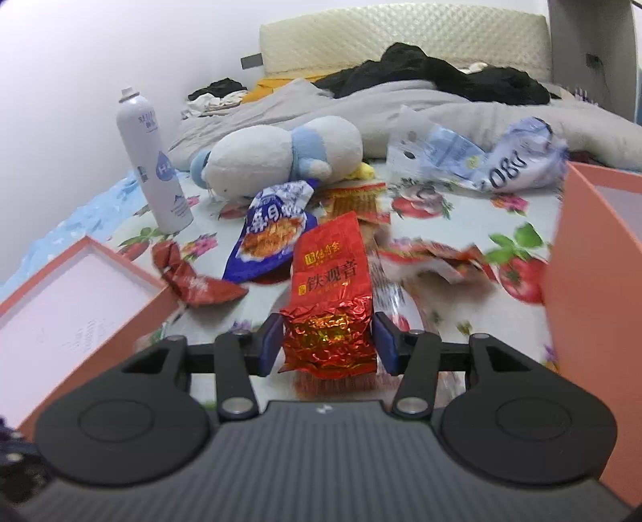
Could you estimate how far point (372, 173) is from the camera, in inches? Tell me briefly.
17.1 inches.
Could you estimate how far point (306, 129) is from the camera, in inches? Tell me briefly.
15.7 inches.
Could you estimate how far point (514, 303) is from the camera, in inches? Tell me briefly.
8.5 inches.
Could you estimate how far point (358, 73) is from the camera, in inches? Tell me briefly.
31.0 inches.
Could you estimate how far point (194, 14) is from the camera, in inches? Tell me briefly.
57.5 inches.
